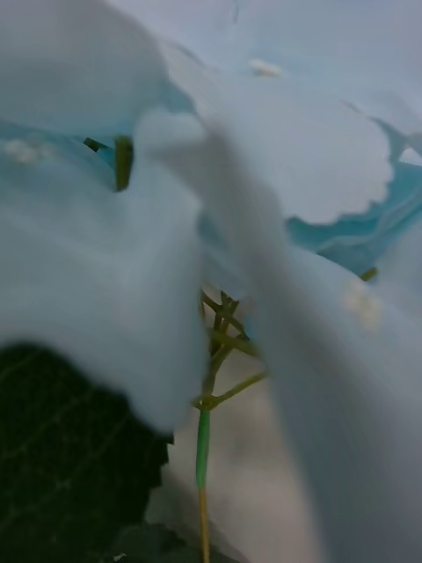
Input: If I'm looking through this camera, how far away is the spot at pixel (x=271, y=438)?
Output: Looks like 5.2 inches.
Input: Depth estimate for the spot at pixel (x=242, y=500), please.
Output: 5.4 inches from the camera.
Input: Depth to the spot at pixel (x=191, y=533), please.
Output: It's 5.7 inches away.
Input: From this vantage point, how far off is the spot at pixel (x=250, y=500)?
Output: About 5.4 inches from the camera.
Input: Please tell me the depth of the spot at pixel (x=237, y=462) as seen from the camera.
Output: It's roughly 5.4 inches from the lens.
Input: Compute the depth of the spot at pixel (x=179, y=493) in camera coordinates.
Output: About 5.6 inches from the camera.
